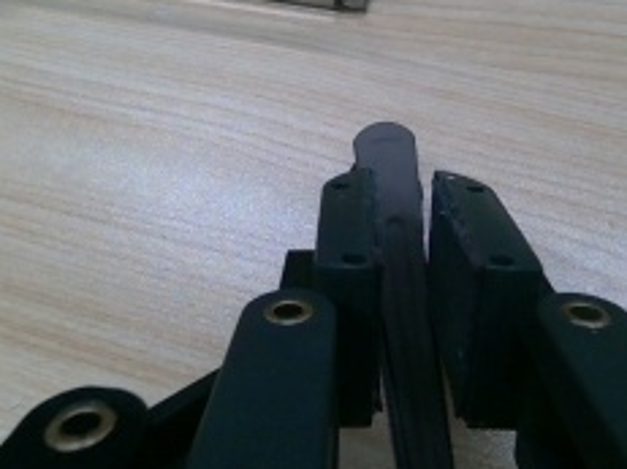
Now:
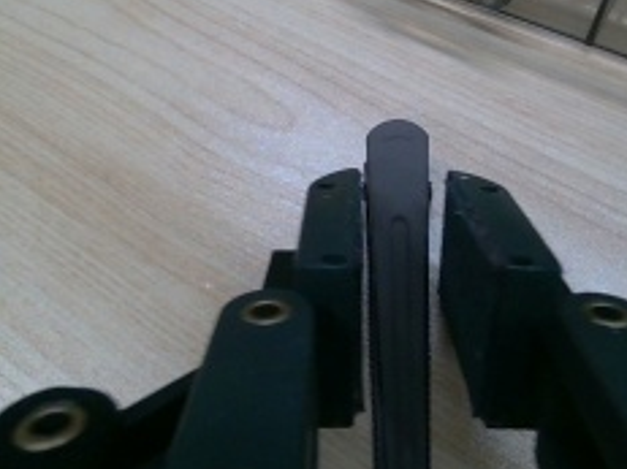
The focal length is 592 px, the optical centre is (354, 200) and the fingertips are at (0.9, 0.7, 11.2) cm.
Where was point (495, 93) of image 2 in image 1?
[3, 30]
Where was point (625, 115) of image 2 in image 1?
[114, 24]
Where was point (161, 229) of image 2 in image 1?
out of view
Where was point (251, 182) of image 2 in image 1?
out of view
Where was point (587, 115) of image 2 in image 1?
[79, 30]
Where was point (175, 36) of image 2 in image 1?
out of view
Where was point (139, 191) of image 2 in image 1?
out of view
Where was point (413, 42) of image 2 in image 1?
out of view
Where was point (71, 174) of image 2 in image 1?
out of view
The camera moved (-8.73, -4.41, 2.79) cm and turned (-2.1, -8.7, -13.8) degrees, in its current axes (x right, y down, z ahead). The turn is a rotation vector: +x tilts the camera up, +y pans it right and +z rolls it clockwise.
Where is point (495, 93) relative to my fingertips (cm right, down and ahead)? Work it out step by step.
In image 1: (3, 30)
Lens distortion: small
Without the rotation = (3, 30) rotated by (2.1, 8.7, 13.8) degrees = (160, -46)
Shift in x = 160 - 495 = -335 px
Pixels from centre = 160 - 354 = -194 px
Depth = (focal length × move right - pixels from centre × move ahead) / shift = (592 × (-8.73) - (-194) × 2.79) / (-335) = (-5168.16 - (-541.26)) / (-335) = -4626.9 / (-335) = 13.8 cm
Right of the camera = (x - centre x) × depth / focal length = (495 - 354) × 13.8 / 592 = 3.3 cm
Down from the camera = (y - centre y) × depth / focal length = (93 - 200) × 13.8 / 592 = -2.5 cm
From the fingertips = (right, down, depth) - fingertips = (3.3, -2.5, 13.8) - (0.9, 0.7, 11.2) = (2.4, -3.2, 2.6) cm
Between the fingers? no
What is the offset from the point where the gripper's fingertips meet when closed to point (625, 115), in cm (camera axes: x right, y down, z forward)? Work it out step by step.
In image 1: (114, 24)
Lens distortion: small
Without the rotation = (114, 24) rotated by (2.1, 8.7, 13.8) degrees = (259, -32)
Shift in x = 259 - 625 = -366 px
Pixels from centre = 259 - 354 = -95 px
Depth = (focal length × move right - pixels from centre × move ahead) / shift = (592 × (-8.73) - (-95) × 2.79) / (-366) = (-5168.16 - (-265.05)) / (-366) = -4903.11 / (-366) = 13.4 cm
Right of the camera = (x - centre x) × depth / focal length = (625 - 354) × 13.4 / 592 = 6.1 cm
Down from the camera = (y - centre y) × depth / focal length = (115 - 200) × 13.4 / 592 = -1.9 cm
From the fingertips = (right, down, depth) - fingertips = (6.1, -1.9, 13.4) - (0.9, 0.7, 11.2) = (5.2, -2.6, 2.2) cm
Between the fingers? no
